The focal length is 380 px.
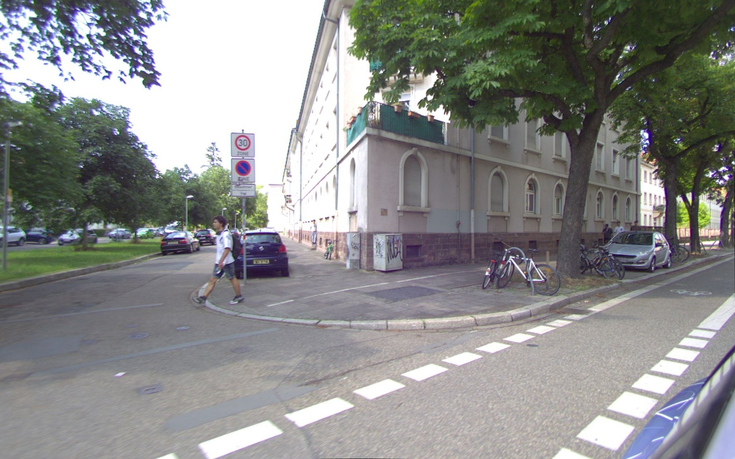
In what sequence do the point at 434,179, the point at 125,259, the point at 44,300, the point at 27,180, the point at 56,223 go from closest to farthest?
the point at 44,300 → the point at 434,179 → the point at 27,180 → the point at 125,259 → the point at 56,223

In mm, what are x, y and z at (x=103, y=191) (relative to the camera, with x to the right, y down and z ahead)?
(-15522, -1931, 22741)

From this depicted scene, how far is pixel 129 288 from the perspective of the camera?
29.8 feet

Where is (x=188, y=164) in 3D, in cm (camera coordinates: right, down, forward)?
(-2234, -745, 4871)

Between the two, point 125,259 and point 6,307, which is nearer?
point 6,307

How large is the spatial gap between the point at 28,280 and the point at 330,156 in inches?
477

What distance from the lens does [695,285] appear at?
10.3 meters

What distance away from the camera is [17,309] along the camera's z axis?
6.85 meters

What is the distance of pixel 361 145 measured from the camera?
1208cm

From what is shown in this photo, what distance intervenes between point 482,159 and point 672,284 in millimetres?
7208

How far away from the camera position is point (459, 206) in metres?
14.1

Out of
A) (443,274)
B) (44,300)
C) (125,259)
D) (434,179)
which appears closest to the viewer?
(44,300)

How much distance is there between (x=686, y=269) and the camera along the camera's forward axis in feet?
48.1

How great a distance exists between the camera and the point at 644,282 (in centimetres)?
1088

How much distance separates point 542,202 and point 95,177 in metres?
23.5

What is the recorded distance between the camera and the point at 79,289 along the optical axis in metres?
8.97

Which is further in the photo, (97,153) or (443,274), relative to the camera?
(97,153)

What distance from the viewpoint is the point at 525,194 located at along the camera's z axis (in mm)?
17295

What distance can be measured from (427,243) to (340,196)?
4.67 m

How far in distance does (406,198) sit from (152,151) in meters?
28.7

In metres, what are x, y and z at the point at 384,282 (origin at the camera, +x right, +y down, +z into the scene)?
(0.54, 1.36, 9.32)

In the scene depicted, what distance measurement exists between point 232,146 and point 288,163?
45223 millimetres
